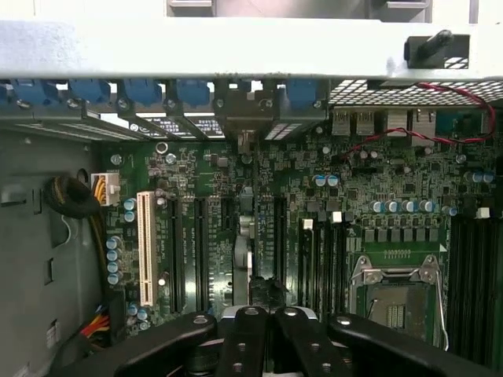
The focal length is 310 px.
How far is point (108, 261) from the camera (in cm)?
23.8
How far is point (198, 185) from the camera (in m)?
0.240
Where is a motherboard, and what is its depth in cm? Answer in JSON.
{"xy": [348, 232], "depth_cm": 24.4}
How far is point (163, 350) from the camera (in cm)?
8.7
